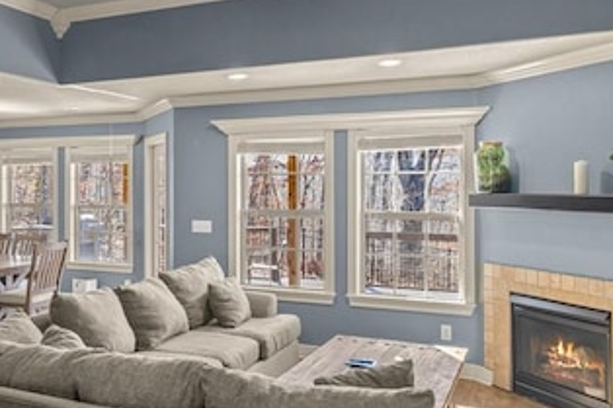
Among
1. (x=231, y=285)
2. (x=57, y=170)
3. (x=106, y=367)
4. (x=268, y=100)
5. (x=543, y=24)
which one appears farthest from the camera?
(x=57, y=170)

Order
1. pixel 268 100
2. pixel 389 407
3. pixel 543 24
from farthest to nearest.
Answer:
pixel 268 100
pixel 543 24
pixel 389 407

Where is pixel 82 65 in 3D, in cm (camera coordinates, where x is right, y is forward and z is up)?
(-181, 502, 111)

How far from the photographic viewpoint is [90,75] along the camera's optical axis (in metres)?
5.01

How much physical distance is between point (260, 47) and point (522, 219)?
2270 millimetres

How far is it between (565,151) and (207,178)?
3.02 meters

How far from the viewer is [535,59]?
4609mm

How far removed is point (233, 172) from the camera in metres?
5.88

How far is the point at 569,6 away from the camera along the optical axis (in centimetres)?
391

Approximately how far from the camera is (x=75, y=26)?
5.04 m

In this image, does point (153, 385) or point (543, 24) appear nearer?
point (153, 385)

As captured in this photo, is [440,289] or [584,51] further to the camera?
[440,289]

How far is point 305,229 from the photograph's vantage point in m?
5.85

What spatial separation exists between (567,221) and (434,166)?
4.08 ft

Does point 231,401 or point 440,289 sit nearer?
point 231,401

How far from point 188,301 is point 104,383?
7.92ft

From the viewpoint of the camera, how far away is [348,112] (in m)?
5.56

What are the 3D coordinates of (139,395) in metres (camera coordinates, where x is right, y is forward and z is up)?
(-0.59, 2.16, -0.67)

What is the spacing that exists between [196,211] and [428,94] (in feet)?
7.67

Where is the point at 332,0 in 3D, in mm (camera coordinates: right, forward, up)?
(156, 4364, 1345)

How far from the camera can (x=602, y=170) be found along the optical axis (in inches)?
169

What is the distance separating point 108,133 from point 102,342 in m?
4.17

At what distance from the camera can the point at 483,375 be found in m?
5.13
